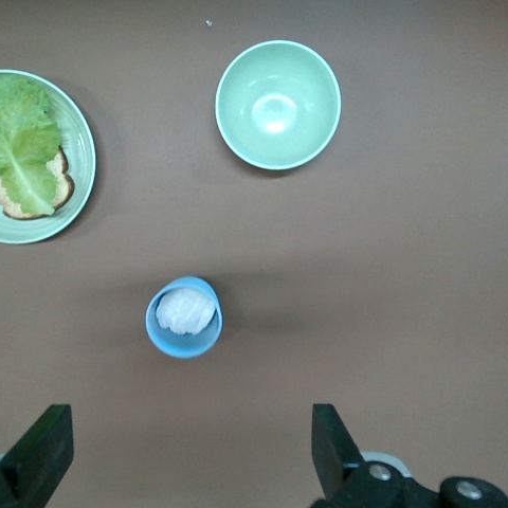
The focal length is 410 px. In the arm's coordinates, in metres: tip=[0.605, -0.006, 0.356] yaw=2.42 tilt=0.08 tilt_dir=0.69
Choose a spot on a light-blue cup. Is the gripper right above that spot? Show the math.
Light-blue cup: pixel (179, 346)
Spot straight below the gripper: (214, 260)
Gap right in the image ≈ -0.039 m
Gap up in the image ≈ -0.083 m
Image right, in the arm's axes = (cos(yaw), sin(yaw)) = (cos(2.42), sin(2.42)) = (-0.751, 0.661)
Image up, in the arm's axes = (-sin(yaw), cos(yaw)) = (-0.661, -0.751)
Move = gap right × image right + gap up × image up = -0.039 × (-0.751, 0.661) + (-0.083) × (-0.661, -0.751) = (0.084, 0.037) m
Goal = tip + move = (0.605, -0.006) + (0.084, 0.037) = (0.689, 0.031) m
Distance to move = √(0.084² + 0.037²) = 0.092 m
Lined up (within 0.02 m)? 0.092 ≥ 0.02, so no
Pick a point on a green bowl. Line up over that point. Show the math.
Green bowl: pixel (277, 94)
Spot straight below the gripper: (214, 260)
Gap right in the image ≈ 0.078 m
Gap up in the image ≈ 0.197 m
Image right, in the arm's axes = (cos(yaw), sin(yaw)) = (cos(2.42), sin(2.42)) = (-0.751, 0.661)
Image up, in the arm's axes = (-sin(yaw), cos(yaw)) = (-0.661, -0.751)
Move = gap right × image right + gap up × image up = 0.078 × (-0.751, 0.661) + 0.197 × (-0.661, -0.751) = (-0.189, -0.096) m
Goal = tip + move = (0.605, -0.006) + (-0.189, -0.096) = (0.416, -0.102) m
Distance to move = √((-0.189)² + (-0.096)²) = 0.212 m
Already lined up (within 0.02 m)? 0.212 ≥ 0.02, so no
